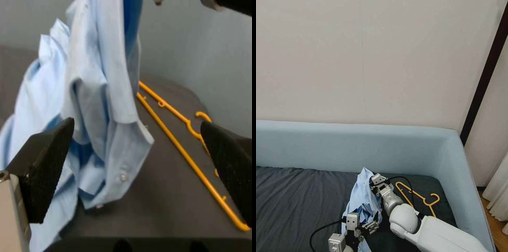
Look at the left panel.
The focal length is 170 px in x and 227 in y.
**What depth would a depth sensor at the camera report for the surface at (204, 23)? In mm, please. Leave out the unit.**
656

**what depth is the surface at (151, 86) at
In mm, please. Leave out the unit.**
609

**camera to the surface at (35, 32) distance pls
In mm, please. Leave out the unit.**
555

